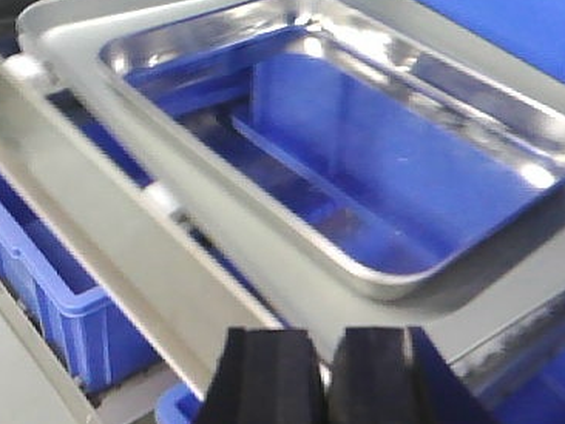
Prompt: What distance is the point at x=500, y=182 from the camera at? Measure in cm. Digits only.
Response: 41

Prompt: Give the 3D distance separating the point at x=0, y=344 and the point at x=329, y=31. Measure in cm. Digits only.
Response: 96

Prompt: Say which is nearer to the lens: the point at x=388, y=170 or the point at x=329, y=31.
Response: point at x=388, y=170

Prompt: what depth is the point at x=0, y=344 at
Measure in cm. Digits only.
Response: 127

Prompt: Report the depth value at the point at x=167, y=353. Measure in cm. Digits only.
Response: 36

